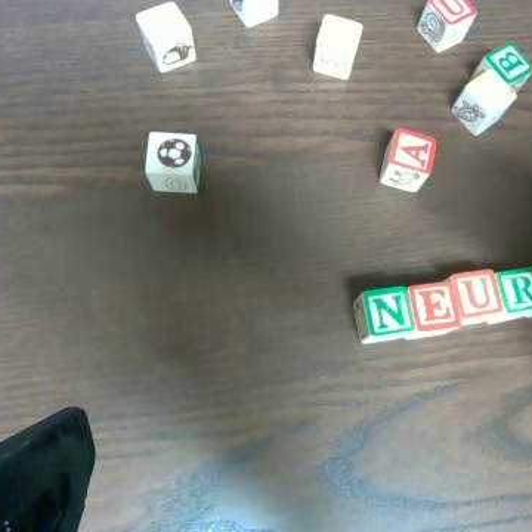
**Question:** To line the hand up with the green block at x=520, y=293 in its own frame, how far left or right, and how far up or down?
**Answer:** Move 13.0 cm right and 8.0 cm down.

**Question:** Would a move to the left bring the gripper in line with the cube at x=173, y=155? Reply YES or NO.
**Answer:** YES

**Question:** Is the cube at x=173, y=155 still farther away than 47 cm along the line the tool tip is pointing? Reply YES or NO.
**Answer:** NO

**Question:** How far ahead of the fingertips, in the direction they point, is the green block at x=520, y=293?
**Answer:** 20.1 cm along the approach axis.

